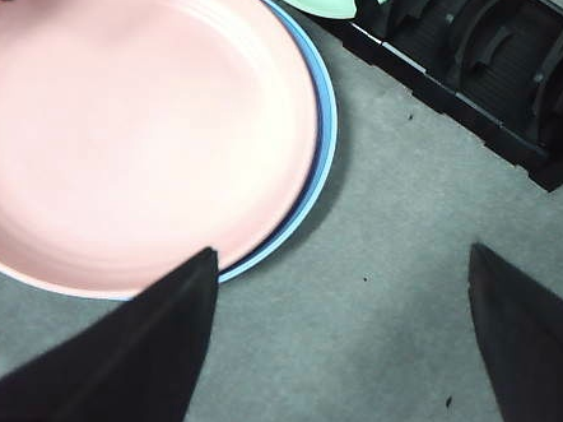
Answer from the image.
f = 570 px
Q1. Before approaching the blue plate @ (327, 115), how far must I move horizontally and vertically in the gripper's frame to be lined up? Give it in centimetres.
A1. left: 0.9 cm, down: 4.2 cm

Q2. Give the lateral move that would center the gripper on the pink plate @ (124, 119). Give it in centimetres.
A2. left: 12.7 cm

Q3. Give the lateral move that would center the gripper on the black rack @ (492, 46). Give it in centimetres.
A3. right: 9.9 cm

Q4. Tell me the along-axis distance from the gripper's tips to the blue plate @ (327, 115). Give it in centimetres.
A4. roughly 20.9 cm

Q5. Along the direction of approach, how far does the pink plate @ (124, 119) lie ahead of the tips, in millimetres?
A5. roughly 209 mm

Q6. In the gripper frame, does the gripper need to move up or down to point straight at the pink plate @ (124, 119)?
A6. down

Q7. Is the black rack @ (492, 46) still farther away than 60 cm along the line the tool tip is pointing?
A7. no

